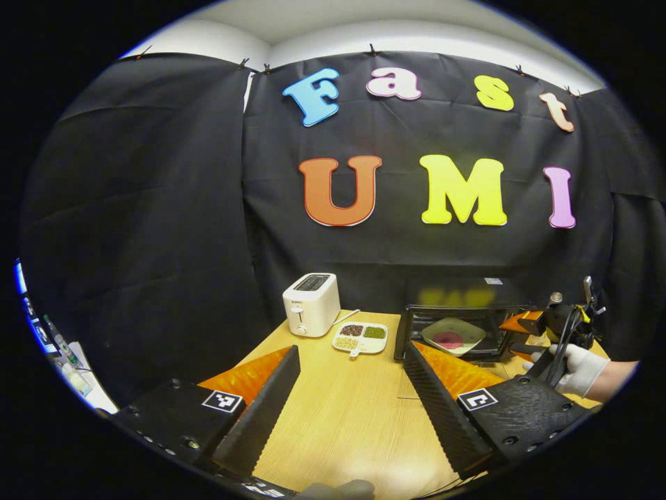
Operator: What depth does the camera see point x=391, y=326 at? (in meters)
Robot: 0.619
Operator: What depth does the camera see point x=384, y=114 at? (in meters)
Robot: 0.655
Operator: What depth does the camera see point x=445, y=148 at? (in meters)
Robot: 0.619
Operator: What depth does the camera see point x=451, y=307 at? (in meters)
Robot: 0.386
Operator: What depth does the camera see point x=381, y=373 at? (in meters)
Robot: 0.429
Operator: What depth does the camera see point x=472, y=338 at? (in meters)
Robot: 0.417
